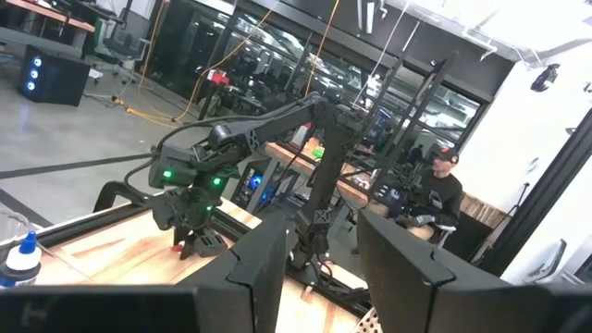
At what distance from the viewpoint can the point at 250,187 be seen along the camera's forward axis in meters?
2.817

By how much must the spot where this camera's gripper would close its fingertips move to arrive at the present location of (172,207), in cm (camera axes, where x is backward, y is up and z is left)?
(-42.9, -5.0, 23.6)

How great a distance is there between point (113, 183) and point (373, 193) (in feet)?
5.856

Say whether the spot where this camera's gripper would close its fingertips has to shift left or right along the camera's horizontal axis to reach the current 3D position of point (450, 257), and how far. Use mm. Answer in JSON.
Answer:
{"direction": "right", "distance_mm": 25}

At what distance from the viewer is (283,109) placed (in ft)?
1.916

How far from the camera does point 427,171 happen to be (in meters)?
2.013

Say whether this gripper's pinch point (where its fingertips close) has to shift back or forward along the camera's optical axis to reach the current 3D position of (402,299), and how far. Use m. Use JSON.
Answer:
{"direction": "back", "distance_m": 0.038}

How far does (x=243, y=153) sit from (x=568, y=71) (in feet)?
14.514

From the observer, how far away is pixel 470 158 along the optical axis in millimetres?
3849

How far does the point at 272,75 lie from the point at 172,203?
4279mm

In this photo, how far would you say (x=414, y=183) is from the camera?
2021 mm

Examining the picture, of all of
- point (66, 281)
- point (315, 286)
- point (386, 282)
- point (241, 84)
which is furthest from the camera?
point (241, 84)

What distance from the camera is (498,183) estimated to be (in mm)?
3714

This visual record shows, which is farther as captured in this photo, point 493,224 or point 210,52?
point 210,52

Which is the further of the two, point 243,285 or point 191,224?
point 191,224

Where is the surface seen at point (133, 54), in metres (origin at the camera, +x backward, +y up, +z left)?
(-4.738, 1.840, 2.620)

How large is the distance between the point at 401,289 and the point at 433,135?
4.547 m

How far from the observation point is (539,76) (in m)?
3.506

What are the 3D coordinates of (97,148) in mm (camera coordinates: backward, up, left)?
(-2777, 196, 1873)

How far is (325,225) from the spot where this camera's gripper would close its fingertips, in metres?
0.611

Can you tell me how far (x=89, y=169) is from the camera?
239.3cm

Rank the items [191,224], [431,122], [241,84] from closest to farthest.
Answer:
[191,224], [431,122], [241,84]

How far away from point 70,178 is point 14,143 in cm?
54.1

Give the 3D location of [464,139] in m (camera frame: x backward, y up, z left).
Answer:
(-4.010, 0.407, -2.249)

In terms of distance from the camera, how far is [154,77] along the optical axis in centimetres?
518.8

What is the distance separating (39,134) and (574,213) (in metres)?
5.477

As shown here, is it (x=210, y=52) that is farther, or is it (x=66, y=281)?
(x=210, y=52)
